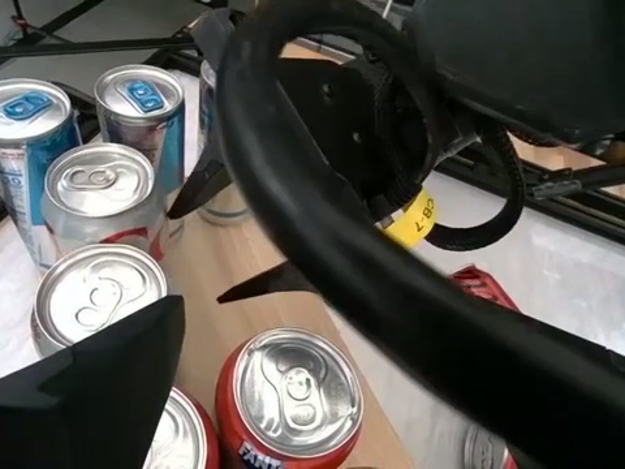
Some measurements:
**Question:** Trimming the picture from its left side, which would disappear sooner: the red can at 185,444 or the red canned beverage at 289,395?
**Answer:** the red can

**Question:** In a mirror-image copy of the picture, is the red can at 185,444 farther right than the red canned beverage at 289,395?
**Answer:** yes

